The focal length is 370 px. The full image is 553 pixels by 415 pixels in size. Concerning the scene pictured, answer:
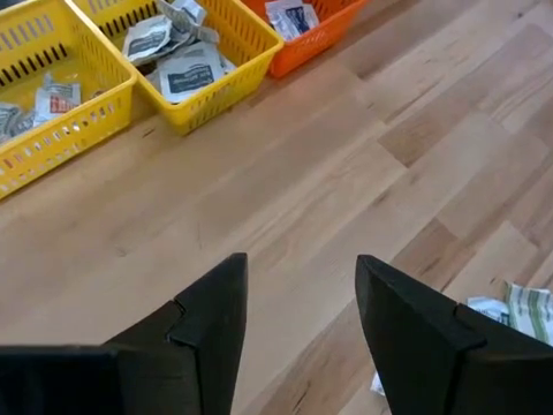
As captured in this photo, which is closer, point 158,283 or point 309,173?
point 158,283

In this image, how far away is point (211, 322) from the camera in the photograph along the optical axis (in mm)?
66

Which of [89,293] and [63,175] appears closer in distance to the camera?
[89,293]

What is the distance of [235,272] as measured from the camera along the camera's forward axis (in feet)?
0.293

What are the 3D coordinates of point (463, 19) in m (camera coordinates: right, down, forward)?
(0.219, -0.221, 0.441)

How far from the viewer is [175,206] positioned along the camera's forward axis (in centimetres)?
28.8

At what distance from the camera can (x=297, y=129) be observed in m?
0.337

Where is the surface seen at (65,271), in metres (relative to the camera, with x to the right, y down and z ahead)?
(-0.148, 0.045, 0.255)

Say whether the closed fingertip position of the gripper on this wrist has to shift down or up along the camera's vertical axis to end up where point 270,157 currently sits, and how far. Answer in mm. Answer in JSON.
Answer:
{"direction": "up", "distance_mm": 63}

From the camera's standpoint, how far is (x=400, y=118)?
0.360m

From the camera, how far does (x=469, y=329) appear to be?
64mm

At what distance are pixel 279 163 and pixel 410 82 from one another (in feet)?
0.570

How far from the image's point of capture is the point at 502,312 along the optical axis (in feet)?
0.938

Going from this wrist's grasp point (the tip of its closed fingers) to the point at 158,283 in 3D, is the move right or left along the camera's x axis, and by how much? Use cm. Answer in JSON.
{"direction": "left", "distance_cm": 9.1}

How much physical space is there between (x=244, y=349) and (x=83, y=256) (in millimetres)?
132

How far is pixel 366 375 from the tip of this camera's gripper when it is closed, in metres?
0.182

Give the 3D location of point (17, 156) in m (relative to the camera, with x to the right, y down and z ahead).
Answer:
(-0.173, -0.034, 0.244)

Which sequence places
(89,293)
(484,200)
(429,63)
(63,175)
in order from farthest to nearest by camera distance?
1. (429,63)
2. (484,200)
3. (63,175)
4. (89,293)

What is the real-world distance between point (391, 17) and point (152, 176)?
0.321m

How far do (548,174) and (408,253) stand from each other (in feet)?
0.579

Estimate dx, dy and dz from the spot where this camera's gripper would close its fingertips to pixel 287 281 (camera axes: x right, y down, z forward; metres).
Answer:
(0.000, 0.035, 0.166)

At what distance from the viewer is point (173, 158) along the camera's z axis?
1.002 ft

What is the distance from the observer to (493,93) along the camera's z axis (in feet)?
1.290

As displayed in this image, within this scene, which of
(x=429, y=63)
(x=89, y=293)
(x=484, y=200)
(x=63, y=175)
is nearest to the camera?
(x=89, y=293)

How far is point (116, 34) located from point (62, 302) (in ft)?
0.803

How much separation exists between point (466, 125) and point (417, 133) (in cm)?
5.5
